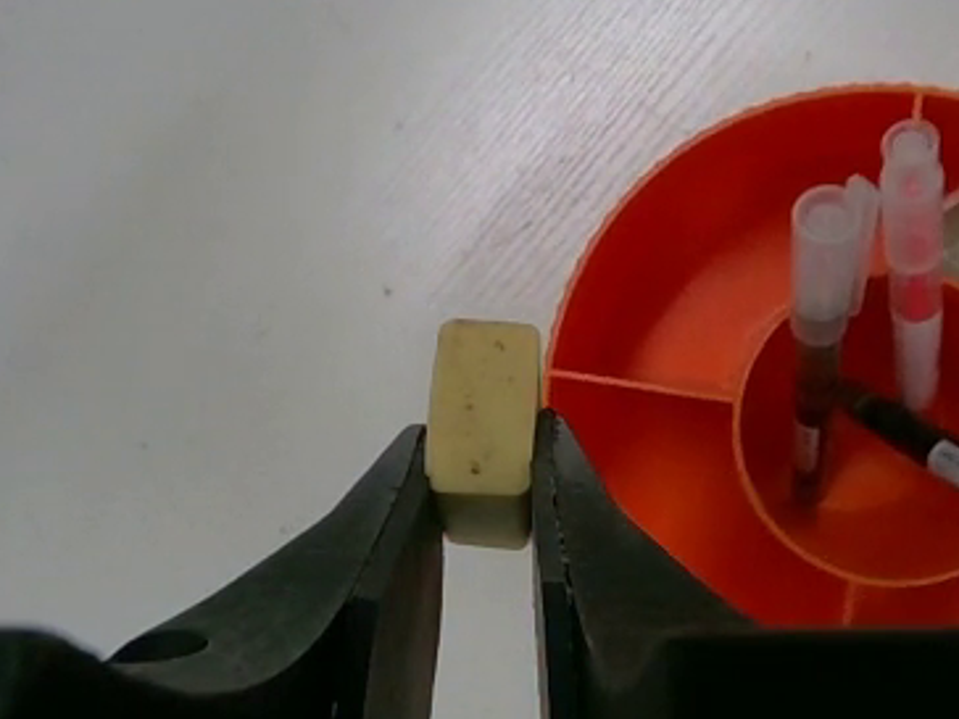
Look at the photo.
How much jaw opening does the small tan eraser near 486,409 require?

1.3 centimeters

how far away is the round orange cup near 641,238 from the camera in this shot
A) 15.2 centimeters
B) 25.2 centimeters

B)

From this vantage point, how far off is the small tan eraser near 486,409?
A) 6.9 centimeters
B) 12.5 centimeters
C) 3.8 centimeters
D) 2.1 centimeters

B)

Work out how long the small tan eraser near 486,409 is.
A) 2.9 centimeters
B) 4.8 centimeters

A)

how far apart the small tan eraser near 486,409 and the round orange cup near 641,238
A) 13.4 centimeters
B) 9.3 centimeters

A)

